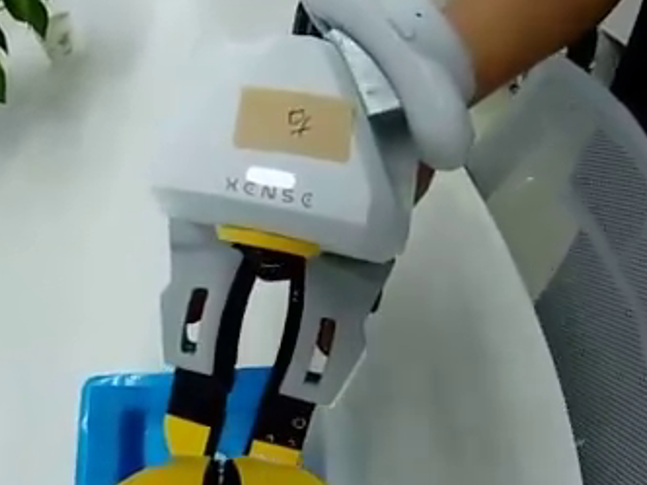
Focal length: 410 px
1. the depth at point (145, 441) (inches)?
9.0 inches
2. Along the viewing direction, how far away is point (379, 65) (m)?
0.094 meters
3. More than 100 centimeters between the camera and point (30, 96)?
No
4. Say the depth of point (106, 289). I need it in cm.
29.8 centimeters
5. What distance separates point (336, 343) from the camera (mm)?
154 millimeters
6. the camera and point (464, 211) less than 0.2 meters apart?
No
